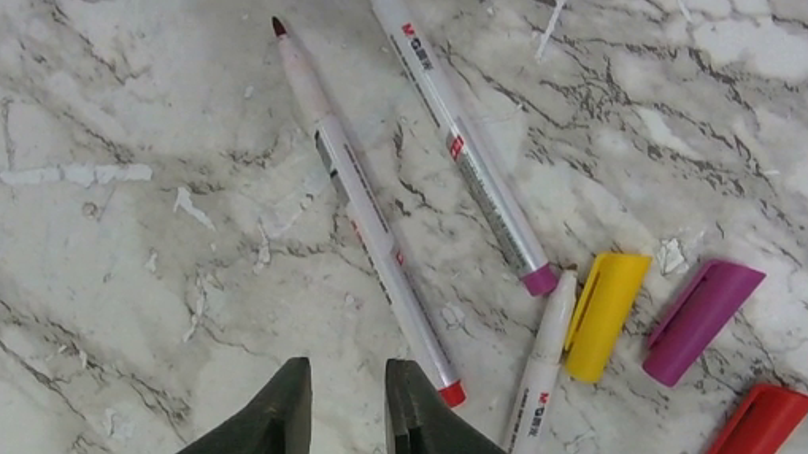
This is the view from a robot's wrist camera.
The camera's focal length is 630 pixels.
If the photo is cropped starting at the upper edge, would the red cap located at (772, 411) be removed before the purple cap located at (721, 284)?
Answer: No.
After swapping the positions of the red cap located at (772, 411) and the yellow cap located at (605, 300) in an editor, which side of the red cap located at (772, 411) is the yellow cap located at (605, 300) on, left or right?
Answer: Right.
